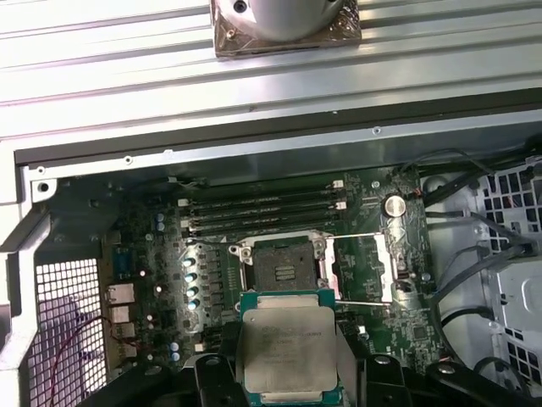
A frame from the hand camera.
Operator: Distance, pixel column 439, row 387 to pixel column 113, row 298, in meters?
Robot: 0.275 m
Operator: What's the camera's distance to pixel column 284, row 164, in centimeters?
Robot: Close to 27.5 cm.
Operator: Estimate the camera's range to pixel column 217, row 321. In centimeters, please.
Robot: 32.4 cm.
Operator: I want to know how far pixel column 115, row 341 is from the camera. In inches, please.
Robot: Roughly 11.9 in.
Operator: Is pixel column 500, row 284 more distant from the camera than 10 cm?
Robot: Yep.
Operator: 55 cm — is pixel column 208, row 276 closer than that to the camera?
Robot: Yep.
